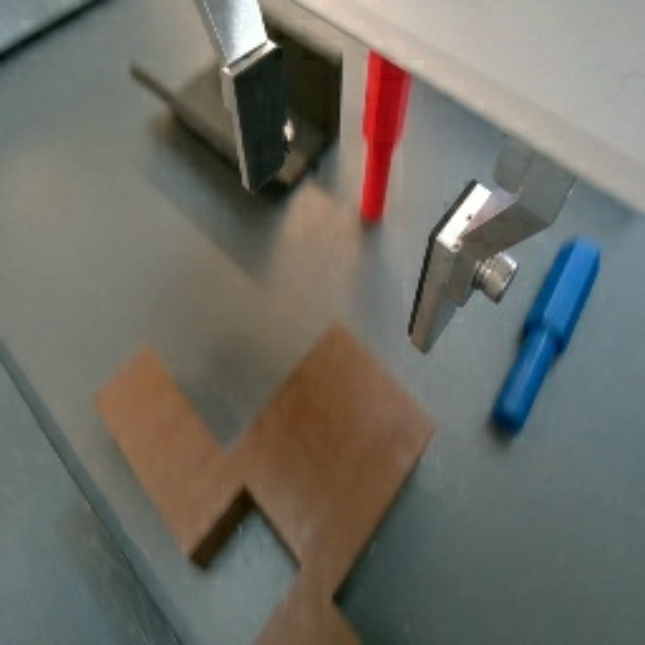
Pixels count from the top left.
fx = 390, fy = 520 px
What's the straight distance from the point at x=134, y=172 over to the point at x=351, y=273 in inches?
6.6

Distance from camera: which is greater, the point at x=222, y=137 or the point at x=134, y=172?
point at x=134, y=172

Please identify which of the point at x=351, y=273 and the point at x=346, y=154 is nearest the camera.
point at x=351, y=273

